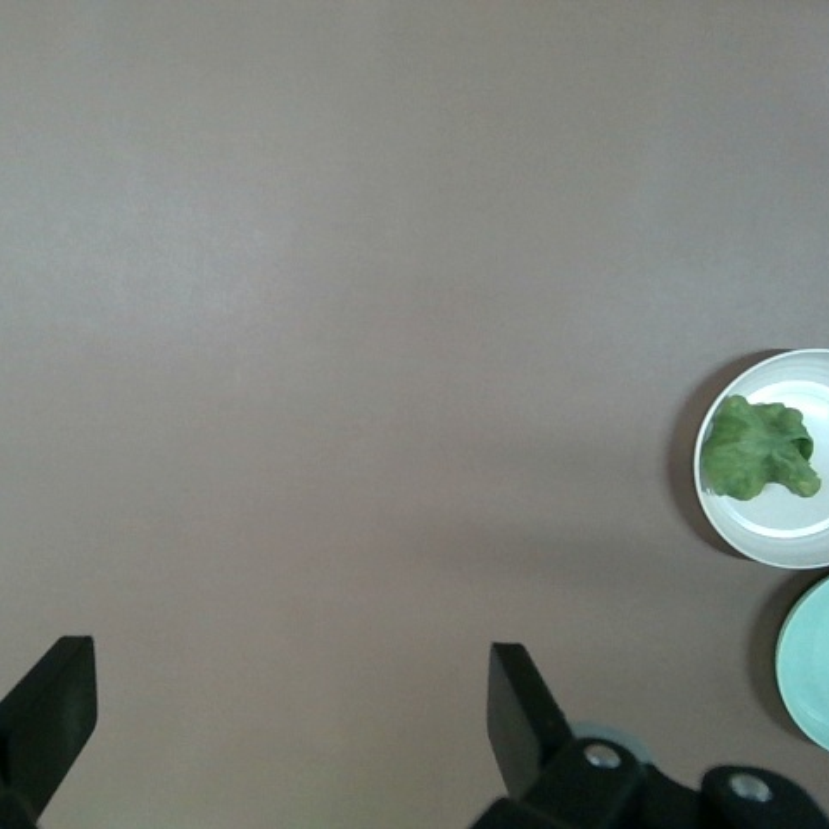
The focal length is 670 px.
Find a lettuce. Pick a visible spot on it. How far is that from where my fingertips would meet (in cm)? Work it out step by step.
Where the fingertips would meet: pixel (293, 675), depth ≈ 16.4 cm
Lettuce: pixel (760, 449), depth ≈ 58.5 cm
Ahead = object depth − fingertip depth = 58.5 − 16.4 = 42.1 cm
Right of the fingertips ≈ 38.5 cm
Down from the fingertips ≈ -3.8 cm
Distance = √(ahead² + right² + down²) = √(42.1² + 38.5² + (-3.8)²) = 57.2 cm
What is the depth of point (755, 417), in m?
0.585
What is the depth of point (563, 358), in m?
0.612
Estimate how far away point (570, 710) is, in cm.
64.6
